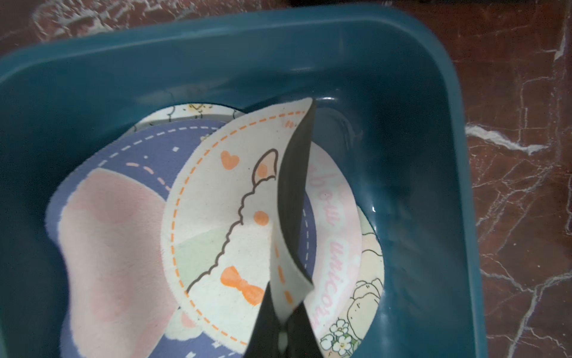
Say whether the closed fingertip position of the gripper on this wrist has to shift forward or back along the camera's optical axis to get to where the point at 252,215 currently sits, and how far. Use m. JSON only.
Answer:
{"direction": "forward", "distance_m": 0.050}

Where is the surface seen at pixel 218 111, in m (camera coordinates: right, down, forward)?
(-0.049, -0.047, 0.157)

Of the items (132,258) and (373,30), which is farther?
(132,258)

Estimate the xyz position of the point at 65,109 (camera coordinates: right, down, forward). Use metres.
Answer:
(-0.125, -0.036, 0.116)

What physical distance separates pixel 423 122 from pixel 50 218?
22.9 cm

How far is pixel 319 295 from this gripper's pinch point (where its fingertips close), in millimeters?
79

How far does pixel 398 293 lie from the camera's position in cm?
16.9

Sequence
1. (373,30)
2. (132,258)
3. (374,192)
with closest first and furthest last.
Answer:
(373,30)
(132,258)
(374,192)

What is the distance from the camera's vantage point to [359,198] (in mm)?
169

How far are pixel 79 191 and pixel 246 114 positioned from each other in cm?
11.5

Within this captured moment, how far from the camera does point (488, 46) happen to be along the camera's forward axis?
0.181 m

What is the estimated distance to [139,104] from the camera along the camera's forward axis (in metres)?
0.143

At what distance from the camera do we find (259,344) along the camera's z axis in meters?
0.062

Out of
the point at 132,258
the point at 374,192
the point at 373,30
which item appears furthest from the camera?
the point at 374,192

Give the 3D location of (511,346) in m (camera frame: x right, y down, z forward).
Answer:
(0.228, 0.157, 0.198)

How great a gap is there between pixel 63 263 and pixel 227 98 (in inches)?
5.60

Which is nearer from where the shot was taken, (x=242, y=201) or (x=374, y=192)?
(x=242, y=201)

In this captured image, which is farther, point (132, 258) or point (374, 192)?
point (374, 192)

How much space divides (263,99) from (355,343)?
0.210 meters

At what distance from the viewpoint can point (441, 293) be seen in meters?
0.131

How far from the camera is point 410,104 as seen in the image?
5.02 inches

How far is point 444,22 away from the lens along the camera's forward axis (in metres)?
0.177

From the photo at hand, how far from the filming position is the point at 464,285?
115mm

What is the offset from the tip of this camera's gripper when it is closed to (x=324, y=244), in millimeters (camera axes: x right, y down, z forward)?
(33, -1, 61)

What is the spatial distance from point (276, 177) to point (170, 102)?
93 millimetres

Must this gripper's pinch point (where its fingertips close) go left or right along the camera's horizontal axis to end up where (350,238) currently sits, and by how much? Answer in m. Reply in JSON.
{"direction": "right", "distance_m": 0.055}

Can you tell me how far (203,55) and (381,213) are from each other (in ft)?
0.544
